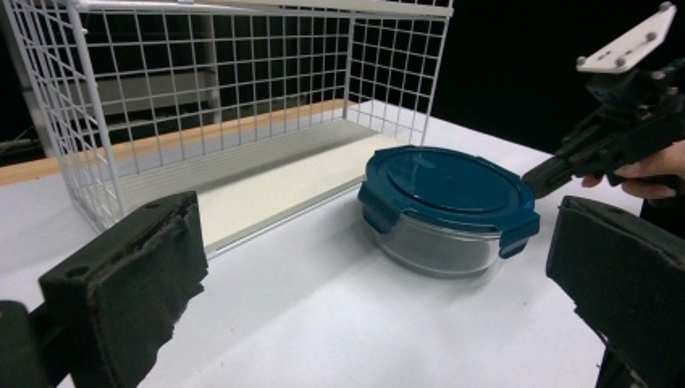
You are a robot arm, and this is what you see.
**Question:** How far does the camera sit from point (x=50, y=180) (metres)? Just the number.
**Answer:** 0.380

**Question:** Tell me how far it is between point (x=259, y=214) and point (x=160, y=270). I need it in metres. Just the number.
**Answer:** 0.268

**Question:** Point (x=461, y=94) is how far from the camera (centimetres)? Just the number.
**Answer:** 83.7

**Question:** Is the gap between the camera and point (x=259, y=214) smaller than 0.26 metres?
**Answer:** No

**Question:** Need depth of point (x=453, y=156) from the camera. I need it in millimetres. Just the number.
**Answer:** 359

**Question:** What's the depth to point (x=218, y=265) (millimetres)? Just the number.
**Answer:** 290

